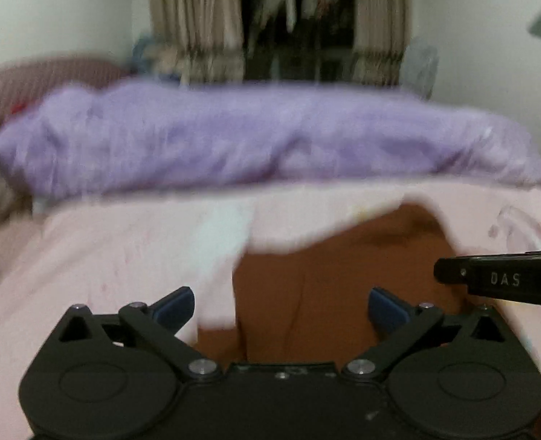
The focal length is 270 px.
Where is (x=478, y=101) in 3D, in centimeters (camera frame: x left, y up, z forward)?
(-147.9, 87.0, 138.1)

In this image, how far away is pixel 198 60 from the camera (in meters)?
1.896

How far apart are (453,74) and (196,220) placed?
2301 millimetres

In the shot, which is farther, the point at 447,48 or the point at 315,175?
the point at 447,48

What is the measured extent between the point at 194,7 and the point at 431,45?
2066 mm

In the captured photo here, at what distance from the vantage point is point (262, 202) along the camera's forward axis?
1.470ft

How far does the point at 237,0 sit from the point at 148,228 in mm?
2269

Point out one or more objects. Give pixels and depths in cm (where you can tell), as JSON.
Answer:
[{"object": "brown garment", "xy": [334, 277]}, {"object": "pink blanket", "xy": [113, 248], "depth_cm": 35.6}]

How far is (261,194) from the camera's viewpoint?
47.0cm

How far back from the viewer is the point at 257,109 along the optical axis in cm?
71.0

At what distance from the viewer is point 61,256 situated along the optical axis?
33.4 centimetres

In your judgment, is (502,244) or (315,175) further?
(315,175)

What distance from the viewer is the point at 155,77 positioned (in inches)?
73.64

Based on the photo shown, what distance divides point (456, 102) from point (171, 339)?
2374 mm

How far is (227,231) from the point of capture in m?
0.386

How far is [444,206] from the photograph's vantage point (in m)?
0.421

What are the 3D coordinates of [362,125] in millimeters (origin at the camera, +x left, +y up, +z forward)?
(-218, 226, 595)
